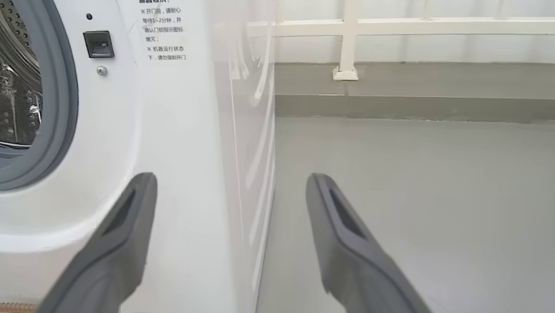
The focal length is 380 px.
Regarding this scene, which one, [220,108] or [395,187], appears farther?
[395,187]

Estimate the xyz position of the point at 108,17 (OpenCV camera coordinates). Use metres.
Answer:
(-0.130, -0.107, 0.268)

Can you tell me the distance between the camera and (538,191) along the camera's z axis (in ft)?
2.82

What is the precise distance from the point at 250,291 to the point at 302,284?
0.558ft

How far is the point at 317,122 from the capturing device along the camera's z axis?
115.1 cm

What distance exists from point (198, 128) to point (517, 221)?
72.3cm

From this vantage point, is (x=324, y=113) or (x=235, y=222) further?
(x=324, y=113)

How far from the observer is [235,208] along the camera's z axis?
38.0 centimetres

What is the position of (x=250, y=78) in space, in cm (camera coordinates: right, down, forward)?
(-3.1, -8.9, 42.5)

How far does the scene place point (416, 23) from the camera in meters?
1.11

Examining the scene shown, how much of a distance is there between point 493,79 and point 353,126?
46.4 centimetres

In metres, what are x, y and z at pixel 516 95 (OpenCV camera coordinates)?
(0.666, -0.174, 1.153)

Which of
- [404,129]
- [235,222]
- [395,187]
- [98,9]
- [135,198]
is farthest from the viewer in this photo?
[404,129]

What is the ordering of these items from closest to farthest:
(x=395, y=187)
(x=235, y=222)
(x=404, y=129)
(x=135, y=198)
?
(x=135, y=198)
(x=235, y=222)
(x=395, y=187)
(x=404, y=129)

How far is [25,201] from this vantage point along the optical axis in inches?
15.72

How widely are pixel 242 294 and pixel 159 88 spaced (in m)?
0.28

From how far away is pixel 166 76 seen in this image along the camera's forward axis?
0.27 m

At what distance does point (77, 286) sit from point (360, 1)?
3.969 feet

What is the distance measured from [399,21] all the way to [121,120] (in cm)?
98.7

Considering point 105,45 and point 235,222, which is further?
point 235,222

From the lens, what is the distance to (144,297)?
435mm

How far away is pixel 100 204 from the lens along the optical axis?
1.253 feet

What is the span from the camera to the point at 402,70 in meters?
1.26
